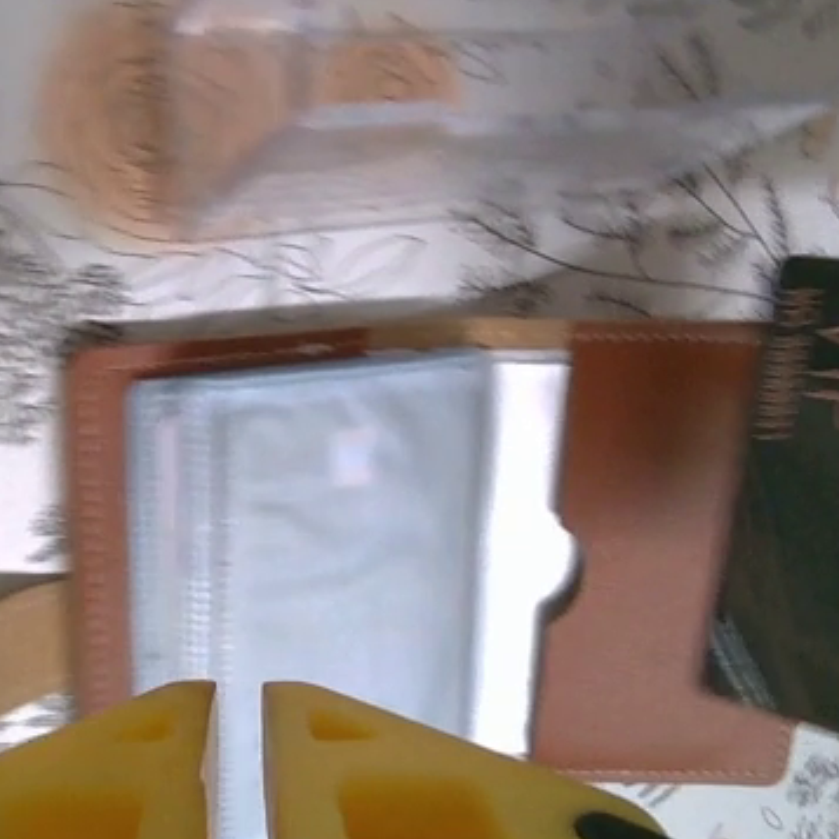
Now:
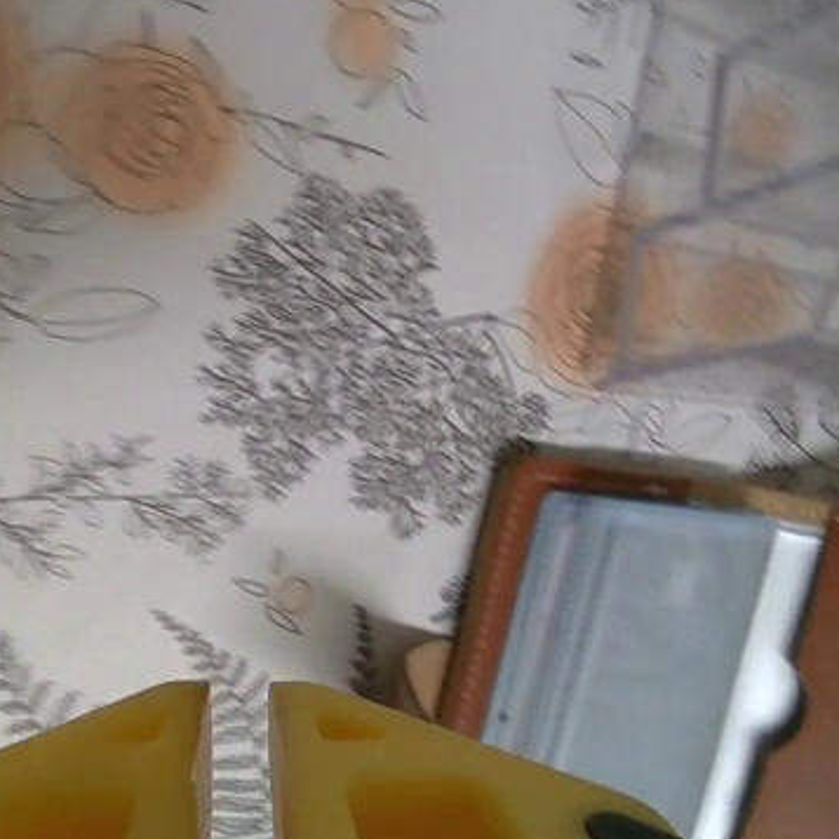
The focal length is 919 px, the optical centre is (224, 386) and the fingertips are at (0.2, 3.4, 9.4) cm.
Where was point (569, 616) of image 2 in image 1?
[197, 528]
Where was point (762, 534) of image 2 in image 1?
[462, 378]
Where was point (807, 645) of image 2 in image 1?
[568, 491]
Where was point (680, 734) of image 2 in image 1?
[412, 629]
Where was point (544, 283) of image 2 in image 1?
[62, 122]
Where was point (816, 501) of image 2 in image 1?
[557, 320]
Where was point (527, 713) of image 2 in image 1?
[176, 647]
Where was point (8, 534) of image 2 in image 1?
out of view
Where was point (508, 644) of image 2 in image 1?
[133, 573]
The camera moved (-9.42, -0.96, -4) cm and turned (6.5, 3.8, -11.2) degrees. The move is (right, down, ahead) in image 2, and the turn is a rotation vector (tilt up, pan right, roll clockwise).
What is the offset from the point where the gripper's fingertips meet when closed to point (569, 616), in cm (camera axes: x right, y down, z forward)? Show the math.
Match in image 1: (197, 528)
Lens distortion: small
With the camera's turn undone = (197, 528) rotated by (-6.5, -3.8, 11.2) degrees = (96, 623)
Parallax in x = 96 − 569 = -473 px
Pixels from centre = 96 − 224 = -128 px
Depth = (focal length × move right − pixels from centre × move ahead) ÷ parallax = (919 × (-9.42) − (-128) × (-4)) ÷ (-473) = (-8656.98 − 512) ÷ (-473) = -9168.98 ÷ (-473) = 19.4 cm
Right of the camera = (x − centre x) × depth ÷ focal length = (569 − 224) × 19.4 ÷ 919 = 7.3 cm
Down from the camera = (y − centre y) × depth ÷ focal length = (616 − 386) × 19.4 ÷ 919 = 4.9 cm
From the fingertips = (right, down, depth) − fingertips = (7.3, 4.9, 19.4) − (0.2, 3.4, 9.4) = (7.1, 1.5, 10.0) cm
Between the fingers? no
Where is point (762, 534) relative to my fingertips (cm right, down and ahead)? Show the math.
Match in image 1: (462, 378)
Lens distortion: small
With the camera's turn undone = (462, 378) rotated by (-6.5, -3.8, 11.2) degrees = (387, 522)
Parallax in x = 387 − 762 = -375 px
Pixels from centre = 387 − 224 = 163 px
Depth = (focal length × move right − pixels from centre × move ahead) ÷ parallax = (919 × (-9.42) − 163 × (-4)) ÷ (-375) = (-8656.98 − (-652)) ÷ (-375) = -8004.98 ÷ (-375) = 21.3 cm
Right of the camera ≈ 12.6 cm
Down from the camera ≈ 3.5 cm
From the fingertips = (right, down, depth) − fingertips = (12.6, 3.5, 21.3) − (0.2, 3.4, 9.4) = (12.4, 0.1, 11.9) cm
Between the fingers? no
